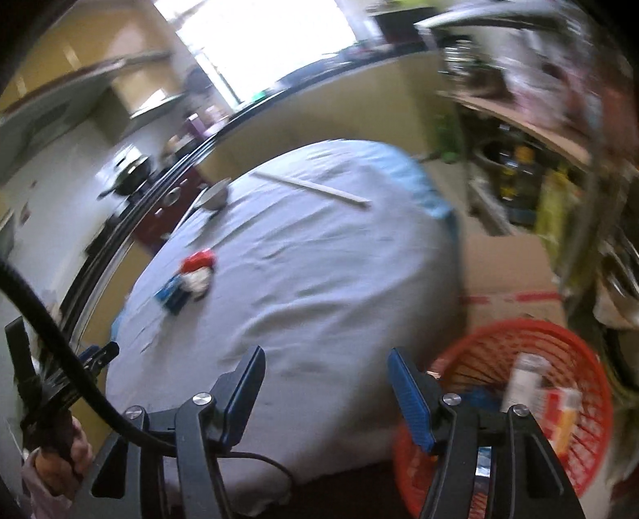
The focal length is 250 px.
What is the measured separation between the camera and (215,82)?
1533 mm

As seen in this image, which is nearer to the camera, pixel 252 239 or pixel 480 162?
pixel 252 239

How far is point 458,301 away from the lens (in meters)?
0.25

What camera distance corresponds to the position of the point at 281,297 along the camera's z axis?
12.09 inches

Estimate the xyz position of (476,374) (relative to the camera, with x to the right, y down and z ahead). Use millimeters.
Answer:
(190, 134, 236)

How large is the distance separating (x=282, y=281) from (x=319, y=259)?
56 mm

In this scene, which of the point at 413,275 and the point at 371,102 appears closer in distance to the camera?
the point at 413,275

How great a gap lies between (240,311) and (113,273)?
2.090 ft

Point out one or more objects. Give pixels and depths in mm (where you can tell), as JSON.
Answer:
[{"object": "cardboard box", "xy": [511, 273], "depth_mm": 350}, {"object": "cluttered metal rack", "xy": [544, 159]}, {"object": "red mesh basket", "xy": [581, 387]}]

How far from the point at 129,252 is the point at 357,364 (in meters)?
0.86

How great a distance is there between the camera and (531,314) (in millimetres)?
291

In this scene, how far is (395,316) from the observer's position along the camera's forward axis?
0.695ft

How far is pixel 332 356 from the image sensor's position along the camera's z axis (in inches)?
8.53

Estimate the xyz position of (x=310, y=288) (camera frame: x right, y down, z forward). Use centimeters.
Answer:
(-1.1, 3.4, 29.3)

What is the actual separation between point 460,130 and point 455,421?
1020 mm

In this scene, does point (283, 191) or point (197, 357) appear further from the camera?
point (283, 191)

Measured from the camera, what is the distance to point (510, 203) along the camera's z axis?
608 mm

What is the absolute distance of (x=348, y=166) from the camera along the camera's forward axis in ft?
1.52
